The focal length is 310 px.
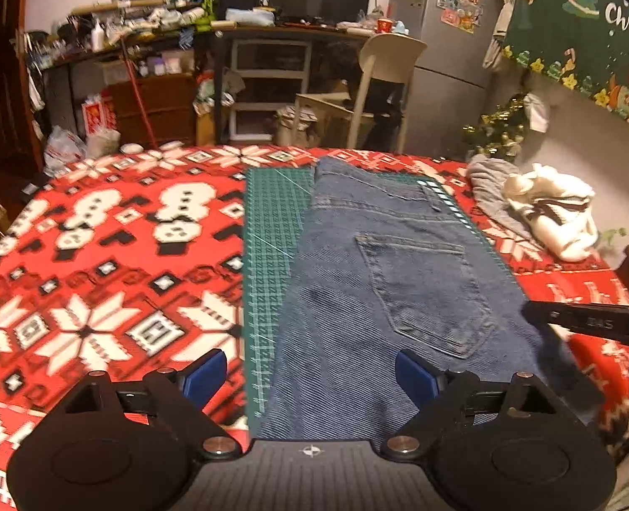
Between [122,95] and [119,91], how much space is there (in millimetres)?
29

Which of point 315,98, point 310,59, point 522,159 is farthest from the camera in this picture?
point 310,59

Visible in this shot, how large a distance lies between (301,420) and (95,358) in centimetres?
15.9

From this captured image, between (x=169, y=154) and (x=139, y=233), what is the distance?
0.215m

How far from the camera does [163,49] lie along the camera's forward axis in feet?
4.114

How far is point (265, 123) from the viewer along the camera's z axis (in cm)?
179.5

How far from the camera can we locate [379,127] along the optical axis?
1113 millimetres

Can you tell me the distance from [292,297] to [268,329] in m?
0.030

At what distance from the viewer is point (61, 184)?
0.363 m

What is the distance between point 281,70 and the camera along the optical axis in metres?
1.584

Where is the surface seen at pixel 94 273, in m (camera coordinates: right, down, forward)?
(-0.209, 0.013, 0.242)

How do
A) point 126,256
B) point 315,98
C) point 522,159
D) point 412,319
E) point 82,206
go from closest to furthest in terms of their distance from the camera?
1. point 412,319
2. point 126,256
3. point 82,206
4. point 315,98
5. point 522,159

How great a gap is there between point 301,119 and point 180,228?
1472 millimetres

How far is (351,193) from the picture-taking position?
12.25 inches

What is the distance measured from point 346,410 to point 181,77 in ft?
5.607

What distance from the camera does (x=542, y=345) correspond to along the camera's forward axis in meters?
0.219

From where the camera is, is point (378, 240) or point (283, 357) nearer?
point (283, 357)

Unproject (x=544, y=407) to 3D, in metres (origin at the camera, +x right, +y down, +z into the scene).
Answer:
(0.070, 0.044, 0.066)

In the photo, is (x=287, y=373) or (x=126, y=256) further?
(x=126, y=256)

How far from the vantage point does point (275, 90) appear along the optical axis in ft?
5.472

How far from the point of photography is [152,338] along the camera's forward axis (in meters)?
0.204

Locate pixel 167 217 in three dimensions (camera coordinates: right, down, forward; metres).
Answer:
(-0.164, -0.045, 0.319)

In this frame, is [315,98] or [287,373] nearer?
[287,373]
